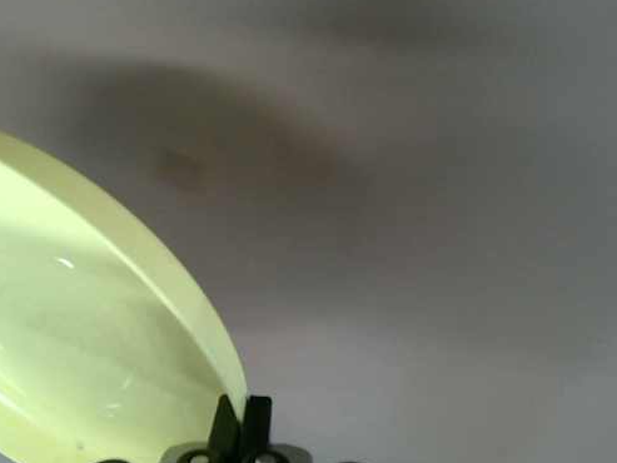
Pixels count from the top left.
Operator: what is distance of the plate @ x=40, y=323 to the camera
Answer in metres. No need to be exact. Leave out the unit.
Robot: 0.18
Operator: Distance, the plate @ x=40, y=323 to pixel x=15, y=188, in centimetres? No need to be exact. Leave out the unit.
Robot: 6
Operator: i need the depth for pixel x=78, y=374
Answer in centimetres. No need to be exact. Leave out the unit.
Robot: 19
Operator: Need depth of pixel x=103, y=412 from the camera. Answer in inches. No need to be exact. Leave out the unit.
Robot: 8
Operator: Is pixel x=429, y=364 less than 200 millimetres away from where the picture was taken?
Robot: no
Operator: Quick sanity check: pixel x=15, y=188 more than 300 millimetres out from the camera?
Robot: no
